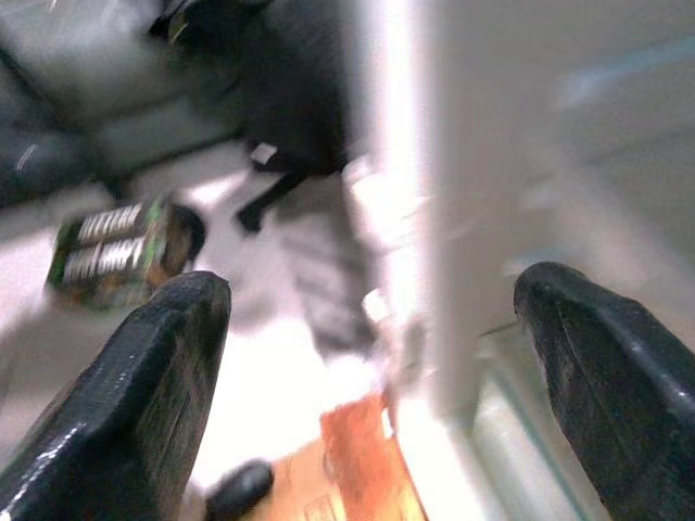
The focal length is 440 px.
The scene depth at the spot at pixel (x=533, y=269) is 0.097 m.
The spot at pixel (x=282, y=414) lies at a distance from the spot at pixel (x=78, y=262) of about 0.519 m.
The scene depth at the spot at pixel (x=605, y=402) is 0.070 m.
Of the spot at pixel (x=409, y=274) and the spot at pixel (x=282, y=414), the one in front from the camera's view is the spot at pixel (x=409, y=274).
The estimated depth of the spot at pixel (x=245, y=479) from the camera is 0.715 m.
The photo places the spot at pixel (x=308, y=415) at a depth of 0.801 m.
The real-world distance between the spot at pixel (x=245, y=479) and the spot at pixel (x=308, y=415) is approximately 0.148 m.
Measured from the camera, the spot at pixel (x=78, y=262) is 0.896 m away.
